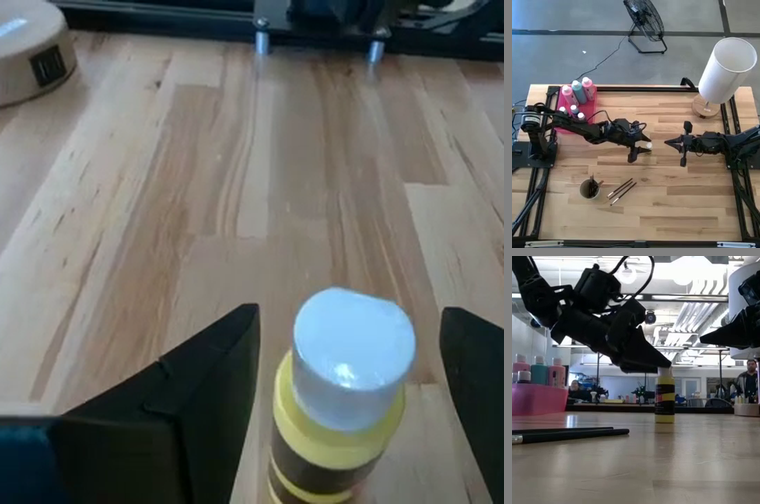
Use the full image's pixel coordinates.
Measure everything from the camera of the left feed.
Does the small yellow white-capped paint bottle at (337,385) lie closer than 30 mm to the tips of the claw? Yes.
